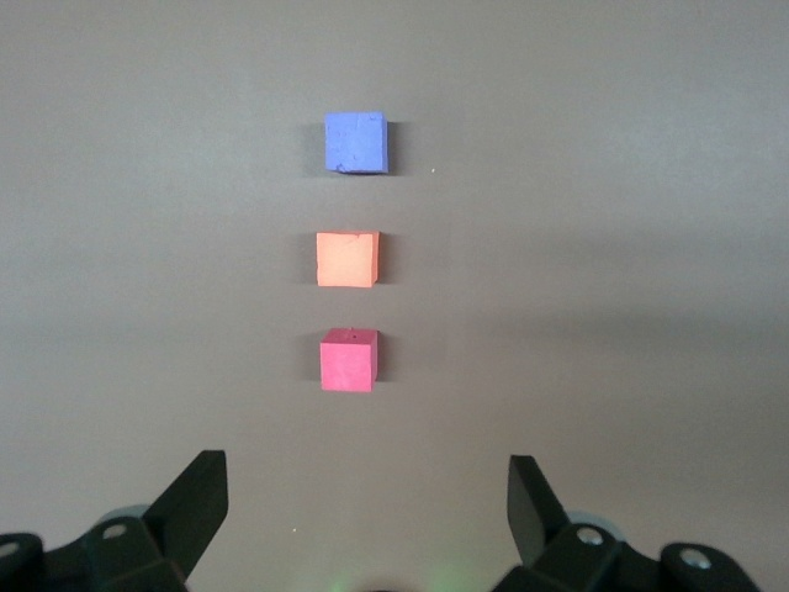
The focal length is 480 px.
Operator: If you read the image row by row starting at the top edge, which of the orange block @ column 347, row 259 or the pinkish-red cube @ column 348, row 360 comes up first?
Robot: The orange block.
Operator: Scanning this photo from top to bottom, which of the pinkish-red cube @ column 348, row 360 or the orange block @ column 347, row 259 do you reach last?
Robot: The pinkish-red cube.
